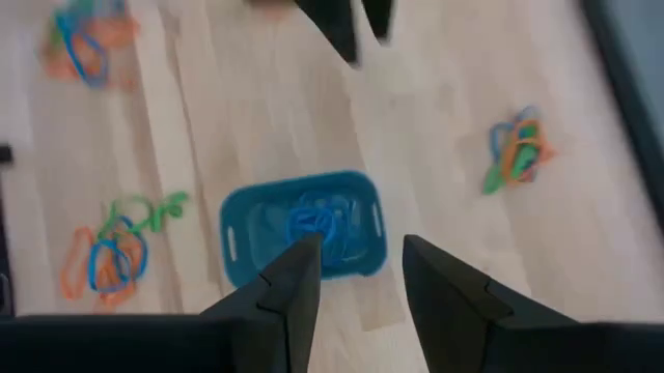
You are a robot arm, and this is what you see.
Input: how much further forward from the jaw tips to the blue basket at (x=326, y=203)
Output: The blue basket at (x=326, y=203) lies ahead of the gripper tips, along the gripper axis, by 24.2 centimeters.
